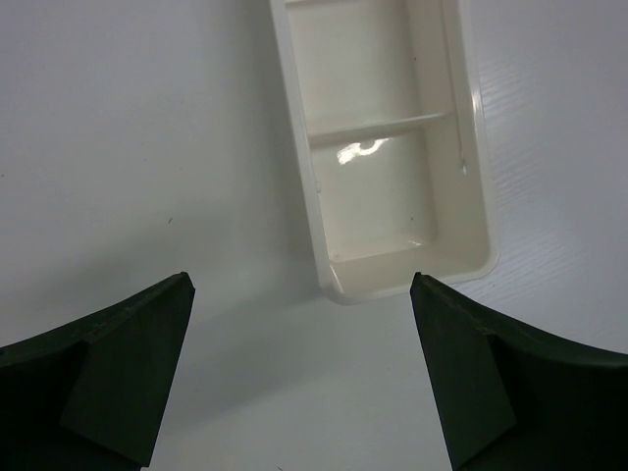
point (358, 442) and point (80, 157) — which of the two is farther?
point (358, 442)

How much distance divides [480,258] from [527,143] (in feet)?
0.353

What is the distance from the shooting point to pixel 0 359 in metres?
0.073

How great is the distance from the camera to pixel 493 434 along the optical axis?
8.3cm

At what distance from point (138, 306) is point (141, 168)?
15.7 centimetres

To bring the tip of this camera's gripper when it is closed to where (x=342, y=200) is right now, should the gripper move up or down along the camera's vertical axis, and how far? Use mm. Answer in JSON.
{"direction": "up", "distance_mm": 41}

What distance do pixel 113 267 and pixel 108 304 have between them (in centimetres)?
2.5

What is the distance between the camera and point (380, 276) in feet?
0.718

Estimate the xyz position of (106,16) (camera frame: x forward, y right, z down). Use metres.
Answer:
(0.229, -0.127, -0.132)

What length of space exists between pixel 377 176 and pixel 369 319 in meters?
0.097

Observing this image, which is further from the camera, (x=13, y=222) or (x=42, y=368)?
(x=13, y=222)

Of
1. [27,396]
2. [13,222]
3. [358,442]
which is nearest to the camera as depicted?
[27,396]

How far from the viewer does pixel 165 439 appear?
0.257m

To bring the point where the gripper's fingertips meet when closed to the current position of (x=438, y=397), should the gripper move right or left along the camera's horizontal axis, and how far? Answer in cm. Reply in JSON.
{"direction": "right", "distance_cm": 4.5}

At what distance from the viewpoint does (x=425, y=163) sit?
9.92 inches

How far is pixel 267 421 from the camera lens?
263mm

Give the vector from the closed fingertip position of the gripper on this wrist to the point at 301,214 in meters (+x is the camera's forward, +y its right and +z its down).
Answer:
(0.102, -0.004, -0.033)

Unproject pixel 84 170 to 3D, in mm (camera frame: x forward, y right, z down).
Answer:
(236, -144, -41)

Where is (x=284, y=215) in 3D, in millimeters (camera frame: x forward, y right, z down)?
(251, -22, -13)

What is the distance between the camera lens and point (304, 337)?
0.851 feet

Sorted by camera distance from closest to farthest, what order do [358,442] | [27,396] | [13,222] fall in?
[27,396], [13,222], [358,442]

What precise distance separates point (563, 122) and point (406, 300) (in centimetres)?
16.4

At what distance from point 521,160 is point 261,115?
17.8 centimetres

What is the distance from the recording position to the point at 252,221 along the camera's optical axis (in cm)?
24.9

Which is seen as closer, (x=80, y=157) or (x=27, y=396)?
(x=27, y=396)

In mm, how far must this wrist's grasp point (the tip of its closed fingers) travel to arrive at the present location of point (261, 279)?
109

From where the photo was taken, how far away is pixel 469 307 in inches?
4.14
